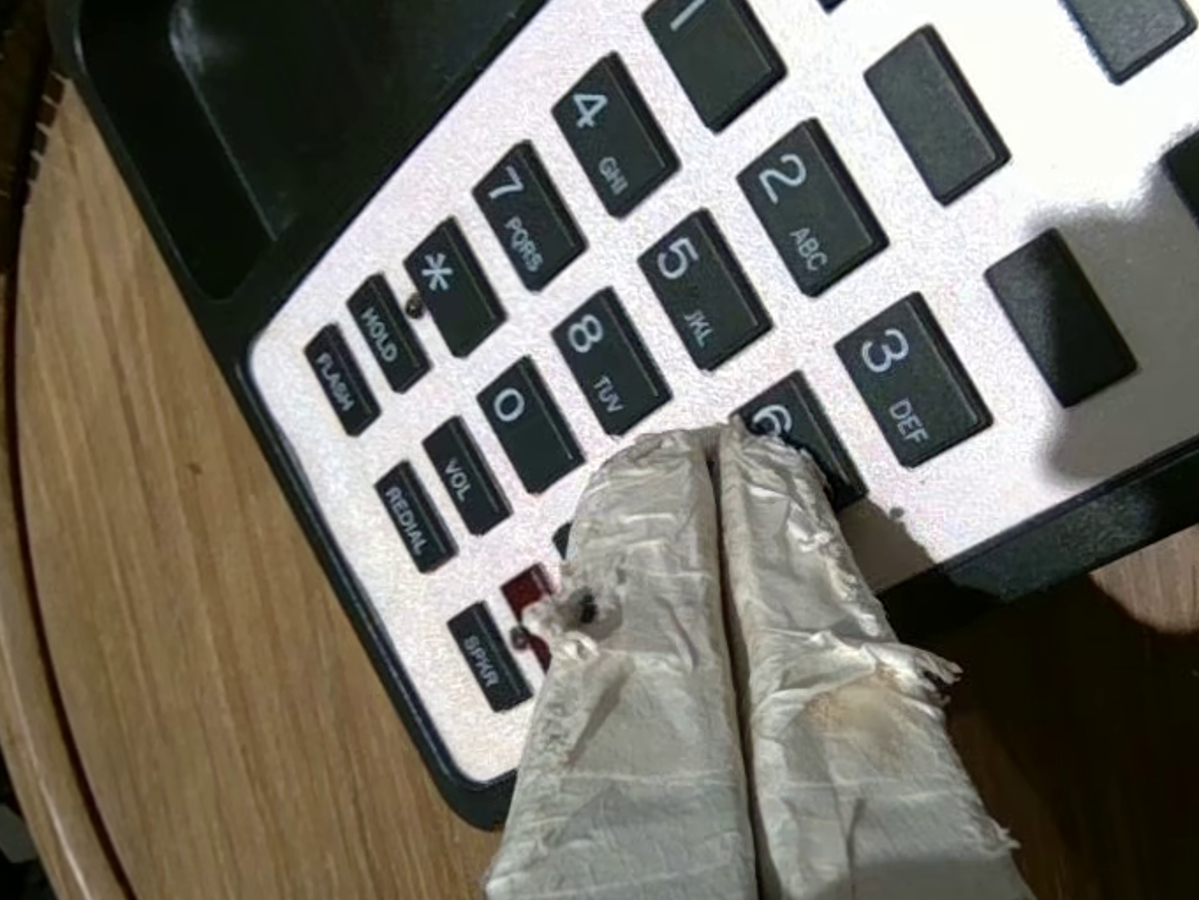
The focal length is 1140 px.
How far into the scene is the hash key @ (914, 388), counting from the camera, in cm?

10.9 cm

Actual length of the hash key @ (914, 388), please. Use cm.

1.4 cm

